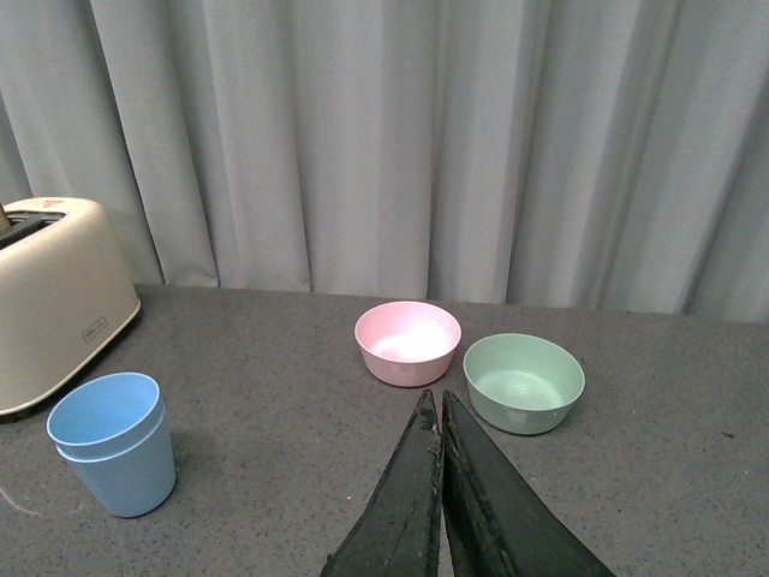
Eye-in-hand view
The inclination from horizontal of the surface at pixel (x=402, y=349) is 10 degrees.
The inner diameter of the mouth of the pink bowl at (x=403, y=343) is 114mm.
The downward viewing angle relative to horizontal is 29 degrees.
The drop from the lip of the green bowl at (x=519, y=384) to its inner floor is 44mm.
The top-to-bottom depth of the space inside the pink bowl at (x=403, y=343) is 44mm.
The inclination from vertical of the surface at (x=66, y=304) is 3 degrees.
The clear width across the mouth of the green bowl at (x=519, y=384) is 112mm.
